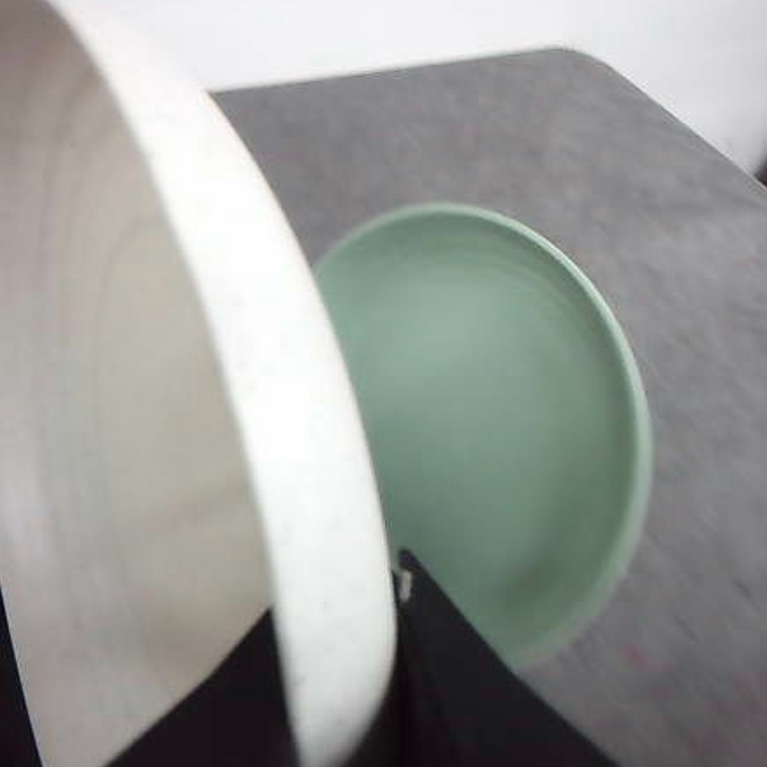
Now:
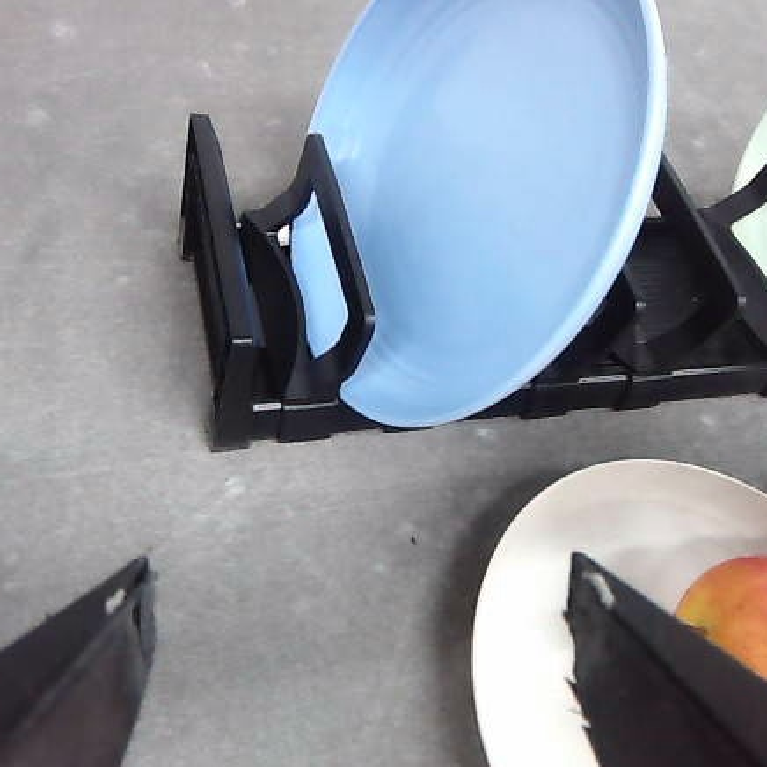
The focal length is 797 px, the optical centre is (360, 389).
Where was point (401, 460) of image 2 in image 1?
out of view
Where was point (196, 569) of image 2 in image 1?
out of view
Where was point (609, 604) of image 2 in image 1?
on the gripper
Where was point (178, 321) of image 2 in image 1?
out of view
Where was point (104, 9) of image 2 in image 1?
out of view
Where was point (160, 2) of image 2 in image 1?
out of view
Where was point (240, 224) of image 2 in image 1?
out of view
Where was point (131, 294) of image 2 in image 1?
out of view
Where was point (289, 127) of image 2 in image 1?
out of view
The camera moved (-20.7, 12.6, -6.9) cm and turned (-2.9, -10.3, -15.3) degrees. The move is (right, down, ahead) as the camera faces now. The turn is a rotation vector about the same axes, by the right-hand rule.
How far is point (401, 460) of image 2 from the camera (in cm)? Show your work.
Same point in image 1: out of view, so can't triangulate
Estimated depth ≈ 36.6 cm
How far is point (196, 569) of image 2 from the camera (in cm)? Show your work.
Same point in image 1: out of view, so can't triangulate
Estimated depth ≈ 31.6 cm
